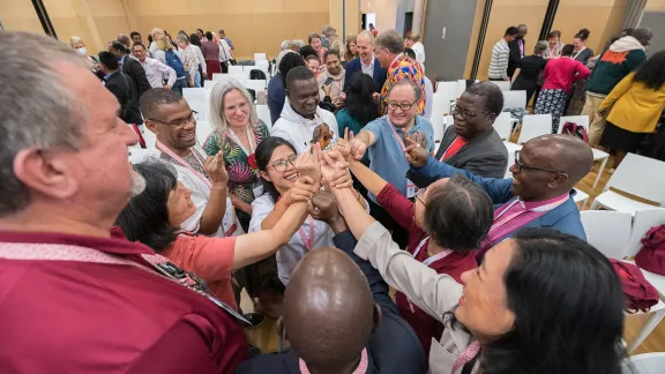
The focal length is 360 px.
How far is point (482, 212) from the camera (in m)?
0.926
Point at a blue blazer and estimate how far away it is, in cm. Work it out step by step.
Position in the image: (503, 196)
Endpoints: (411, 169), (582, 226)
Apparent span = sqrt((582 - 411)^2 + (226 - 169)^2) = 180 px
Real span: about 68.3 cm
Depth = focal length * real span / apparent span = 360 * 68.3 / 180 = 136.6 cm
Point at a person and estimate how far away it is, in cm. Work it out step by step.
Position in the image: (434, 232)
Endpoints: (427, 354), (430, 186)
Apparent span = sqrt((430 - 427)^2 + (354 - 186)^2) = 168 px
Real span: about 46.8 cm
Depth = focal length * real span / apparent span = 360 * 46.8 / 168 = 100.3 cm
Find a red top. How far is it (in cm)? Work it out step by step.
Position in the image: (441, 267)
Endpoints: (388, 184), (439, 338)
Apparent span = sqrt((439 - 388)^2 + (338 - 184)^2) = 162 px
Real span: about 48.5 cm
Depth = focal length * real span / apparent span = 360 * 48.5 / 162 = 107.8 cm
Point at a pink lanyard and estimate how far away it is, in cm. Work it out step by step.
Position in the image: (185, 163)
Endpoints: (157, 141), (211, 184)
Apparent span = sqrt((211 - 157)^2 + (184 - 141)^2) = 69 px
Real span: about 26.5 cm
Depth = focal length * real span / apparent span = 360 * 26.5 / 69 = 138.3 cm
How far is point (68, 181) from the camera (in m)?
0.567
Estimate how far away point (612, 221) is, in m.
1.624
